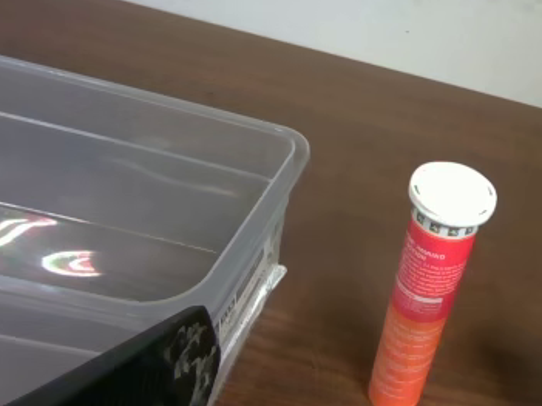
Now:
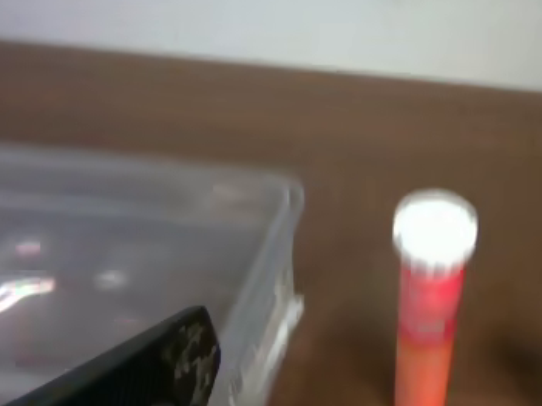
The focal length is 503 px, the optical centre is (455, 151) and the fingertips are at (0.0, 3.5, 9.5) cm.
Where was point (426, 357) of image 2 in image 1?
[419, 330]
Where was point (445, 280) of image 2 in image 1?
[456, 245]
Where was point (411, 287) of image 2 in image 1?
[417, 248]
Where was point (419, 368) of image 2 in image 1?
[407, 342]
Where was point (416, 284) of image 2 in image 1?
[424, 246]
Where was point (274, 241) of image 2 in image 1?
[272, 193]
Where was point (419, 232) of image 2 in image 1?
[438, 190]
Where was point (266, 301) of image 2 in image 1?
[254, 254]
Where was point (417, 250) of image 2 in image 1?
[433, 208]
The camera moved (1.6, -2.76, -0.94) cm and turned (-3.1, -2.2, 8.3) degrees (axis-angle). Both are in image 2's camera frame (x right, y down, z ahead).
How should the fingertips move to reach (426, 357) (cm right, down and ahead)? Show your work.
Same point in image 1: (419, 330)
Lens distortion: small
With the camera's turn undone = (419, 330) rotated by (3.1, 2.2, -8.3) degrees = (463, 302)
Disparity in y = 302 - 357 = -55 px
Pixels from centre = 302 - 151 = 151 px
Depth = (focal length * move down - pixels from centre * move ahead) / disparity = (503 * (-2.76) - 151 * (-0.94)) / (-55) = (-1388.28 - (-141.94)) / (-55) = -1246.34 / (-55) = 22.7 cm
Right of the camera = (x - centre x) * depth / focal length = (426 - 455) * 22.7 / 503 = -1.3 cm
Down from the camera = (y - centre y) * depth / focal length = (357 - 151) * 22.7 / 503 = 9.3 cm
From the fingertips = (right, down, depth) - fingertips = (-1.3, 9.3, 22.7) - (0.0, 3.5, 9.5) = (-1.3, 5.8, 13.2) cm
Is that point where the fingertips would close? no
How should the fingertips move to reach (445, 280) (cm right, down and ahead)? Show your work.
Same point in image 1: (456, 245)
Lens distortion: small
With the camera's turn undone = (456, 245) rotated by (3.1, 2.2, -8.3) degrees = (487, 215)
Disparity in y = 215 - 280 = -65 px
Pixels from centre = 215 - 151 = 64 px
Depth = (focal length * move down - pixels from centre * move ahead) / disparity = (503 * (-2.76) - 64 * (-0.94)) / (-65) = (-1388.28 - (-60.16)) / (-65) = -1328.12 / (-65) = 20.4 cm
Right of the camera = (x - centre x) * depth / focal length = (445 - 455) * 20.4 / 503 = -0.4 cm
Down from the camera = (y - centre y) * depth / focal length = (280 - 151) * 20.4 / 503 = 5.2 cm
From the fingertips = (right, down, depth) - fingertips = (-0.4, 5.2, 20.4) - (0.0, 3.5, 9.5) = (-0.4, 1.7, 10.9) cm
Is that point where the fingertips would close? no
